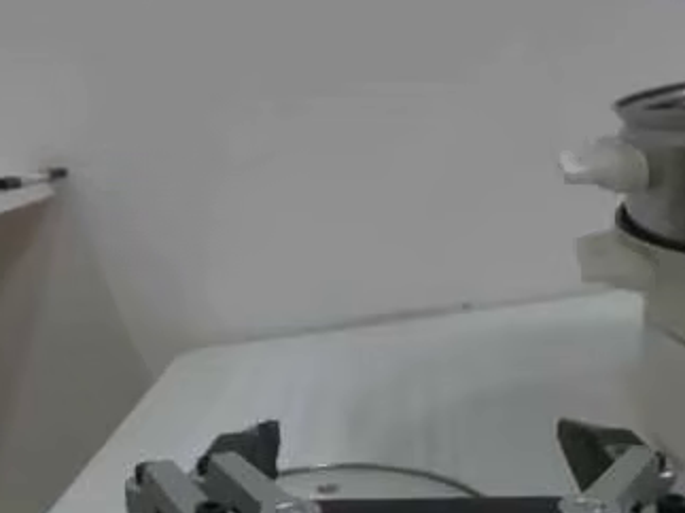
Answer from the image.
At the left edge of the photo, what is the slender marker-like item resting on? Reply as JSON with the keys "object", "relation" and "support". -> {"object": "slender marker-like item", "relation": "on", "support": "ledge"}
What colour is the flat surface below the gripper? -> White
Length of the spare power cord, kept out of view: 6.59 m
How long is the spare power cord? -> 6.59 m
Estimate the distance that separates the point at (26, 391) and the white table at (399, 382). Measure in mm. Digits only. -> 501
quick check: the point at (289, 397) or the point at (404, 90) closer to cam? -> point at (289, 397)
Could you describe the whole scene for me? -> A robot gripper with two open dark-tipped fingers reaches in from the bottom of the view over a pale, mostly bare surface that meets a plain wall. A pale cylindrical device with stubby protrusions stands at the right edge, and a slender item sits on a ledge at the left. A thin cable curves between the fingers.
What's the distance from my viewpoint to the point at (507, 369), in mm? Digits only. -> 596
